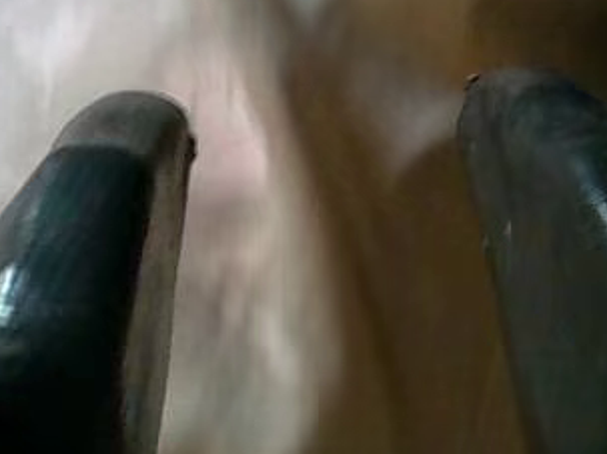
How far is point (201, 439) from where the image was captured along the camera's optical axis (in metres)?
0.138

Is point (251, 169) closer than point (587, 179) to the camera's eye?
No

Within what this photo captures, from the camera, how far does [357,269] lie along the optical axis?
0.152m

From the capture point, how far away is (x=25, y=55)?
0.183 meters

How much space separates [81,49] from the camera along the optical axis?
0.178 metres

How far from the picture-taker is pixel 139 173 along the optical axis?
0.074 m

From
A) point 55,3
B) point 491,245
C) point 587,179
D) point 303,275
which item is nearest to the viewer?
point 587,179

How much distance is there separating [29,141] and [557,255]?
129 mm

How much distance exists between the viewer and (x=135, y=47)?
17.4 centimetres

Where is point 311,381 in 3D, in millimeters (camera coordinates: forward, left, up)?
(139, -1, -26)

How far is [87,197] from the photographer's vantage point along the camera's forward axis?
0.068m

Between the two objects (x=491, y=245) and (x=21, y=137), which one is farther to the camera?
(x=21, y=137)

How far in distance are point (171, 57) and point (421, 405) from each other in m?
0.090

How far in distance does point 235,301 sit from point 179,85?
0.163ft

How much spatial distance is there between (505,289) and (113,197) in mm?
47

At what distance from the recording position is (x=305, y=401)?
0.138 metres

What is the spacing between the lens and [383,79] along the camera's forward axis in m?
0.164

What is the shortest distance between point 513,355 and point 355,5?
101 mm

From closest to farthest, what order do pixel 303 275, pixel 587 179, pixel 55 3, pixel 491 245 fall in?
pixel 587 179 → pixel 491 245 → pixel 303 275 → pixel 55 3

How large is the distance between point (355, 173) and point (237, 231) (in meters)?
0.026

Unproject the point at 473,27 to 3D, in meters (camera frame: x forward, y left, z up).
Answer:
(0.174, -0.038, 0.045)

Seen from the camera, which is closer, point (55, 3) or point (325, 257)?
point (325, 257)

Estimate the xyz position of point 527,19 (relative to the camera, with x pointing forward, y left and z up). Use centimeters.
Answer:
(18.1, -5.2, 4.9)
